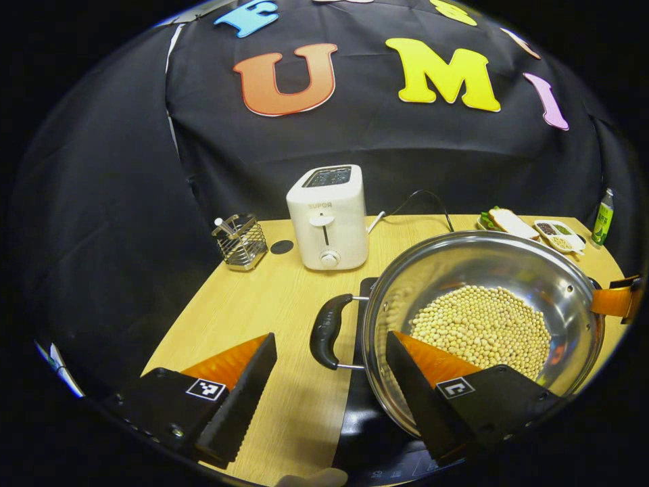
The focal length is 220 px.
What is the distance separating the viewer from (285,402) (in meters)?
0.174

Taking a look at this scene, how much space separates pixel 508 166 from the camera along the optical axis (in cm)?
44.0

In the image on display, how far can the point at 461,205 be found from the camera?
0.547m

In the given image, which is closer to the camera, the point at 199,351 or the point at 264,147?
the point at 199,351

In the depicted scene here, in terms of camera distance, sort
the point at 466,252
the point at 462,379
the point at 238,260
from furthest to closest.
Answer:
the point at 238,260 > the point at 466,252 > the point at 462,379

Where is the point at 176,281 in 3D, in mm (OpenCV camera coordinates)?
(-472, 133, 558)

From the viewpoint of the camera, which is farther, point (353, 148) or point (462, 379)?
point (353, 148)

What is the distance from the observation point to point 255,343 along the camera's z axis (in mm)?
122

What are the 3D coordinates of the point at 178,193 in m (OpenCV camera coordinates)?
(-0.443, -0.174, 0.528)

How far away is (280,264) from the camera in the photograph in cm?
40.8

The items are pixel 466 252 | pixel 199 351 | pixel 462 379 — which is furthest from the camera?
pixel 199 351

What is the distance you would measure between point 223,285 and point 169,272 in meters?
0.331

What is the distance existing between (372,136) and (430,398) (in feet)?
1.918

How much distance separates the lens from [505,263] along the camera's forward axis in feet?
0.644

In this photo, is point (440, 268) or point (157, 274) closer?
point (440, 268)

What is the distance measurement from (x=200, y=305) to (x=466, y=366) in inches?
15.63

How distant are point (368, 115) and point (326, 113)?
0.360 ft

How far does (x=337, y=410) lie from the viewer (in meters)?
0.160

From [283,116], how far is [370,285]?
52.0 centimetres

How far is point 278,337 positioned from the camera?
0.263 m

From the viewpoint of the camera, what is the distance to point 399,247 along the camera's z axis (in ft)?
1.330

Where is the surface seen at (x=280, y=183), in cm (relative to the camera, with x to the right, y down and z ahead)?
(-12.4, -19.2, 58.2)
